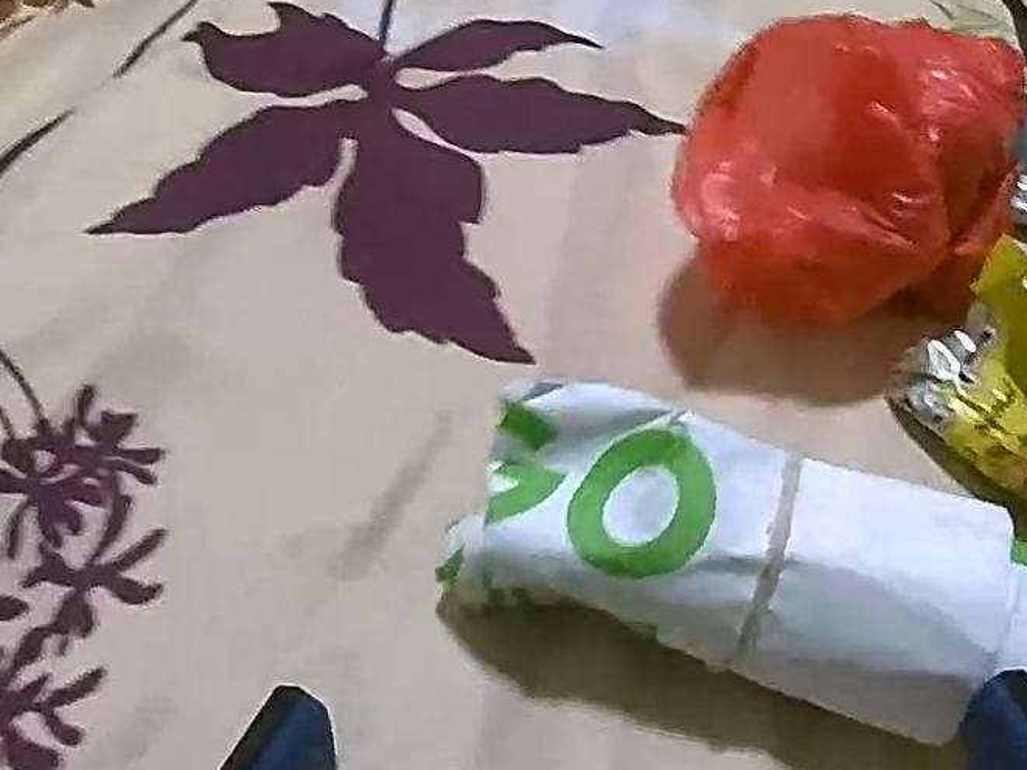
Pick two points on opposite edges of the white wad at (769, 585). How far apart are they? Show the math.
True span ≈ 3.0 cm
Endpoints: (742, 677), (807, 460)
Span in the image = √((807 - 742)² + (677 - 460)²) = 227 px
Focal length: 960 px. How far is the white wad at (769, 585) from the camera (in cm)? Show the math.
Distance = focal length × true span / span in the image = 960 × 3.0 / 227 = 12.7 cm
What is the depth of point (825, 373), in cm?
17.1
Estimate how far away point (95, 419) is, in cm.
14.4
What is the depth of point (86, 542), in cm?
13.1
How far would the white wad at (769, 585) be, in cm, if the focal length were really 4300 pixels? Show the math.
Distance = focal length × true span / span in the image = 4300 × 3.0 / 227 = 56.8 cm
